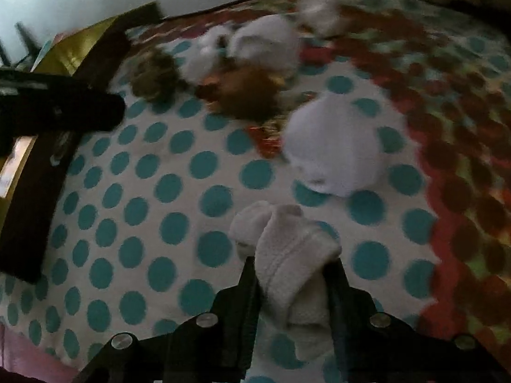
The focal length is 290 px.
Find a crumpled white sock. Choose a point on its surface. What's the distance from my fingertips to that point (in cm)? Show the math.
Where the fingertips would meet: at (295, 273), depth ≈ 12.9 cm
Crumpled white sock: at (285, 245), depth ≈ 10.3 cm
Ahead = object depth − fingertip depth = 10.3 − 12.9 = -2.6 cm
Right of the fingertips ≈ -0.4 cm
Down from the fingertips ≈ -1.8 cm
Distance = √(ahead² + right² + down²) = √((-2.6)² + (-0.4)² + (-1.8)²) = 3.2 cm
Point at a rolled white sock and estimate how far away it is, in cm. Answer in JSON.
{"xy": [332, 143], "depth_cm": 15.9}
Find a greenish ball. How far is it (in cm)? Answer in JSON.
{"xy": [153, 74], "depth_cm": 20.9}
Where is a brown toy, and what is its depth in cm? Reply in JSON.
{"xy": [248, 92], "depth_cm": 19.6}
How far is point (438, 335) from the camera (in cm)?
13.7
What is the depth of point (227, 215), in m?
0.186
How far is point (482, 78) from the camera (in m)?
0.223
